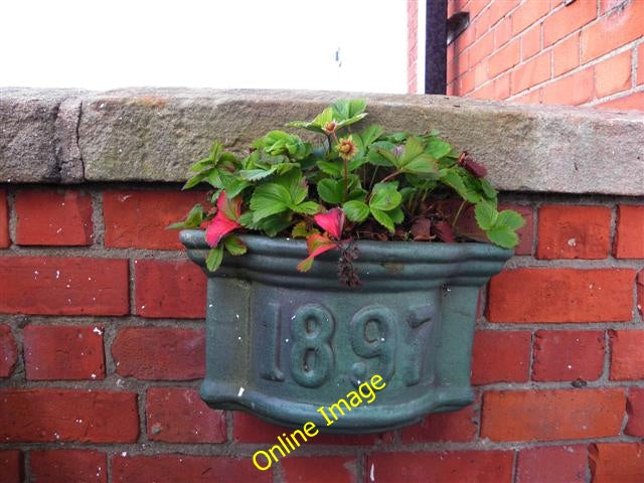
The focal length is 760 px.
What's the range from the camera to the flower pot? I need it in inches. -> About 40.4 in
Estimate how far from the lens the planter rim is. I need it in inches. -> About 39.2 in
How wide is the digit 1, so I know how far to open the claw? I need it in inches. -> About 1.1 in
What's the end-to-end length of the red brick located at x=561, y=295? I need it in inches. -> About 9.6 in
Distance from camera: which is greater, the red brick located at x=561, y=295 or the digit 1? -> The red brick
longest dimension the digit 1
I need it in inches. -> About 4.3 in
